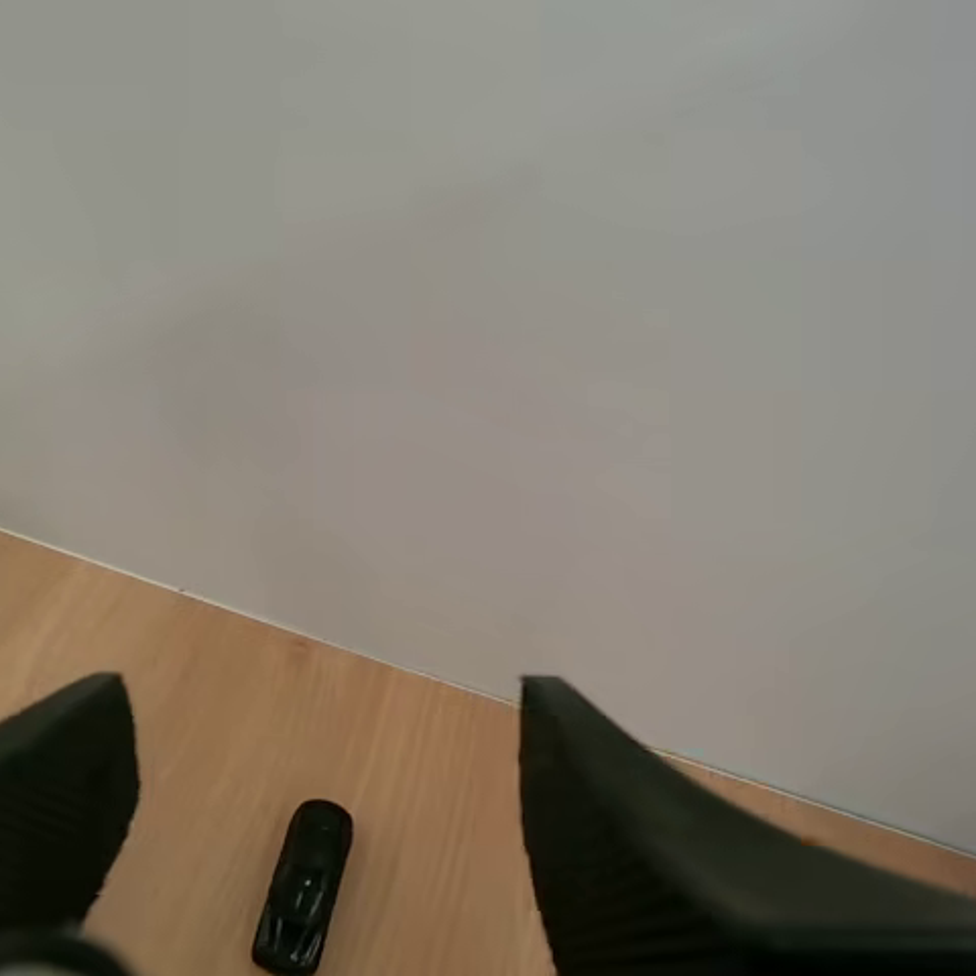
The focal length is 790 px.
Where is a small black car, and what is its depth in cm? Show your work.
Pixel: (291, 930)
Edges: (272, 879), (333, 896)
Apparent span = sqrt((333 - 272)^2 + (896 - 879)^2) = 63 px
Actual span: about 2.5 cm
Depth = focal length * actual span / apparent span = 790 * 2.5 / 63 = 31.3 cm
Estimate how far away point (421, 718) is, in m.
0.398
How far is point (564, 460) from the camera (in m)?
0.300
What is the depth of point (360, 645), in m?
0.414
